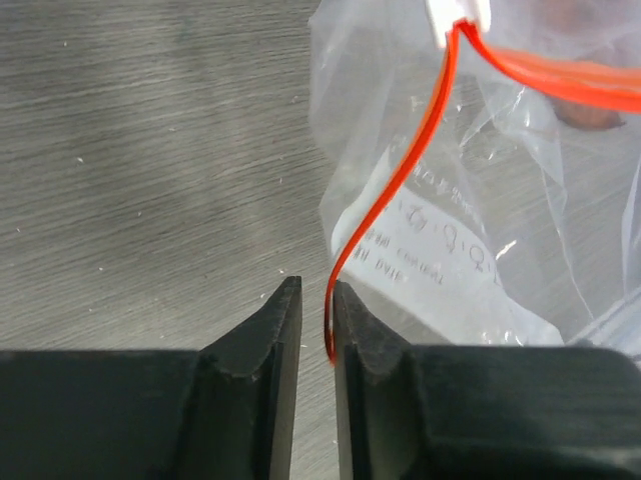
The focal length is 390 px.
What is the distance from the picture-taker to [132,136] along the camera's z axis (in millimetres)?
190

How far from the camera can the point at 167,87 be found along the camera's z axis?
19.4 centimetres

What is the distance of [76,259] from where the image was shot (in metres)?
0.187

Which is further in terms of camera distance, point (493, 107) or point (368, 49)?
point (493, 107)

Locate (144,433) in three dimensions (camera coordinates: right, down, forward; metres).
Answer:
(-0.014, 0.015, 0.030)

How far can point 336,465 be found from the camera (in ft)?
0.975

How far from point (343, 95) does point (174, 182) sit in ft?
0.382

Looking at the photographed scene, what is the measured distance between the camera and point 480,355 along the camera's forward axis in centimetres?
3.5

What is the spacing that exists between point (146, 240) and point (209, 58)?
100 mm

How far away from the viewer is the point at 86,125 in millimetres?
179

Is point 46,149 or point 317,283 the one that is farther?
point 317,283

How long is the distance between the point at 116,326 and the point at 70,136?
0.095 meters

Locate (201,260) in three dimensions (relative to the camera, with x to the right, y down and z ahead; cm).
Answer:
(-6.6, 1.0, 21.8)

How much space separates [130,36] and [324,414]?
25.9cm

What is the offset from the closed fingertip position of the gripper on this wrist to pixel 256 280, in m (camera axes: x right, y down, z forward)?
(-0.036, 0.007, 0.088)

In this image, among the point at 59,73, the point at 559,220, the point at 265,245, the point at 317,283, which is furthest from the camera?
the point at 559,220

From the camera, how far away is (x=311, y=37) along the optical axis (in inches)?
8.98

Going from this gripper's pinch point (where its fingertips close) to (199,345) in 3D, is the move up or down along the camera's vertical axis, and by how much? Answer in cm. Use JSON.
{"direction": "down", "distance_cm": 4.3}

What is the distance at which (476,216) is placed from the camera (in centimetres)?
33.1

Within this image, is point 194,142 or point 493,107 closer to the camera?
point 194,142

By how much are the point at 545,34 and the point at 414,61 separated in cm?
15.8

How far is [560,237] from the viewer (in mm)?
406

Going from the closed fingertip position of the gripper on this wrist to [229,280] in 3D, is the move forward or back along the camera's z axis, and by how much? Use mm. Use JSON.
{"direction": "forward", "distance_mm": 79}

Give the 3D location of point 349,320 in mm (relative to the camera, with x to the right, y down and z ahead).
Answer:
(7, 20, 100)

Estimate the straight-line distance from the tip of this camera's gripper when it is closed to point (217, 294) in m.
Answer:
0.097

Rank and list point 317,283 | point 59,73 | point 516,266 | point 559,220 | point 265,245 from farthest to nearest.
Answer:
point 559,220 → point 516,266 → point 317,283 → point 265,245 → point 59,73
